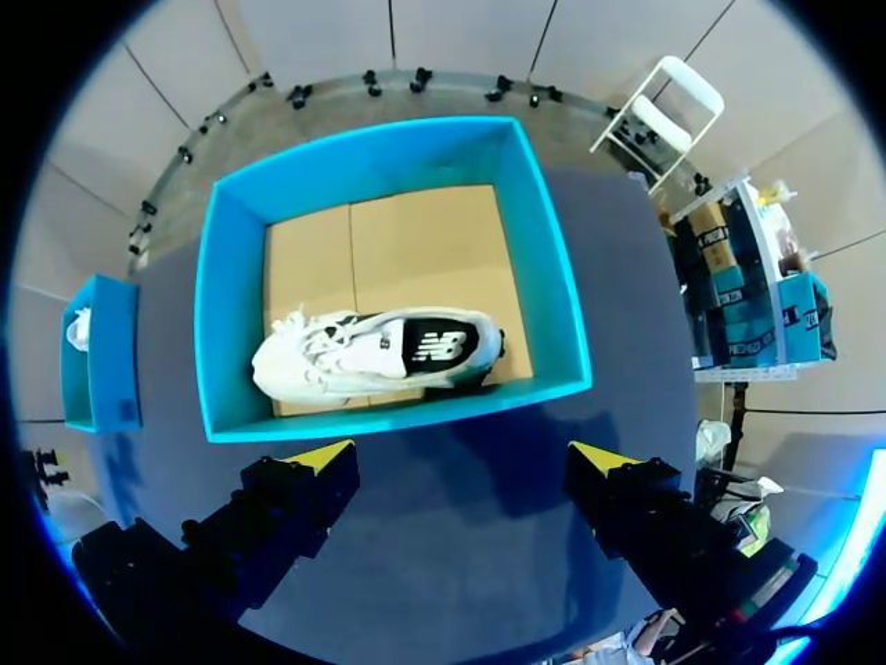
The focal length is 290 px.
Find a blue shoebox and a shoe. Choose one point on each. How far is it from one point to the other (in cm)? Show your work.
Blue shoebox: at (385, 160), depth ≈ 29.5 cm
Shoe: at (330, 359), depth ≈ 26.0 cm
Difference in the image plane ≈ 23.9 cm
Depth difference = 29.5 − 26.0 = 3.5 cm
Straight-line distance = √(difference in the image plane² + depth difference²) = √(23.9² + 3.5²) = 24.2 cm
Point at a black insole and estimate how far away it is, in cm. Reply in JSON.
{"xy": [438, 345], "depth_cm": 31.6}
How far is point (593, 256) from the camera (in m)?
0.400
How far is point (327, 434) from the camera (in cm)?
20.8
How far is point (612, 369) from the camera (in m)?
0.384
